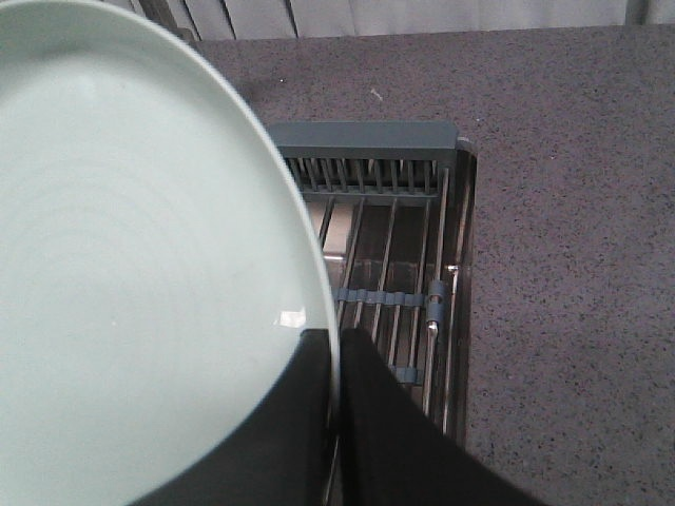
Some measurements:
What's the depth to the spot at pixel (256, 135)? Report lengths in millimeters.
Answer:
Approximately 130 millimeters.
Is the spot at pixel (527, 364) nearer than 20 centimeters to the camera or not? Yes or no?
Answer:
No.
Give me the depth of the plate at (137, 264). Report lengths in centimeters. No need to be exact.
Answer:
About 16 centimeters from the camera.
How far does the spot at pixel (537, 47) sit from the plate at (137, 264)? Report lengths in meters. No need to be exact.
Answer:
Best guess: 0.51 meters.
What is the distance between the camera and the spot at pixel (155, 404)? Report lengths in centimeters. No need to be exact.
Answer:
Depth: 16 centimeters.
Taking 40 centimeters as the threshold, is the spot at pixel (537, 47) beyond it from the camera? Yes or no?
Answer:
Yes.
